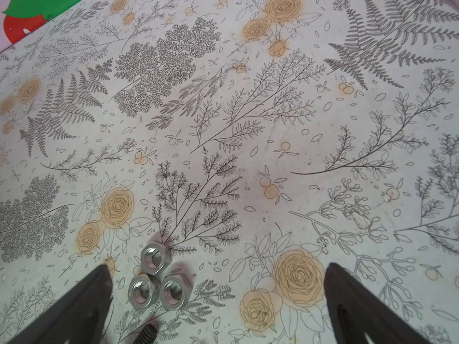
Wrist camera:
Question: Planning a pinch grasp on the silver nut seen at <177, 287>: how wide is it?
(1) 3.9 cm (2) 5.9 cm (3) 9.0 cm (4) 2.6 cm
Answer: 4

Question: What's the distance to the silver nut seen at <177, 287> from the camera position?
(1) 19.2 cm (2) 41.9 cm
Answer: 1

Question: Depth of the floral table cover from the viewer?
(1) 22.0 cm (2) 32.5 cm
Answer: 1

